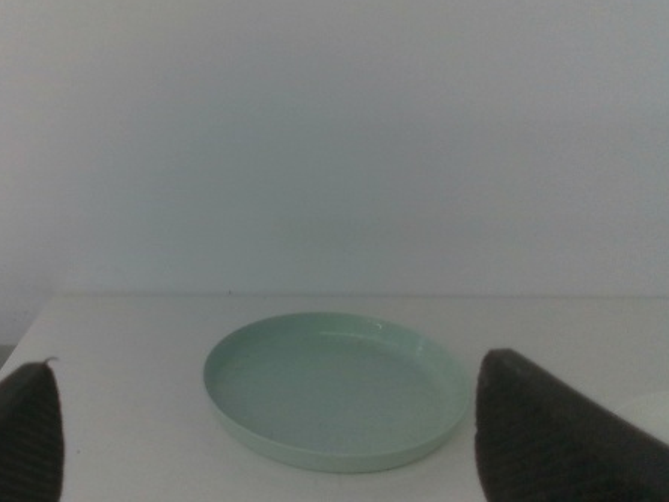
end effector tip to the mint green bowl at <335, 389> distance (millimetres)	395
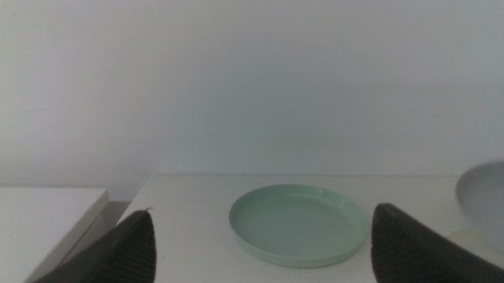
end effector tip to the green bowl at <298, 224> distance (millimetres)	395
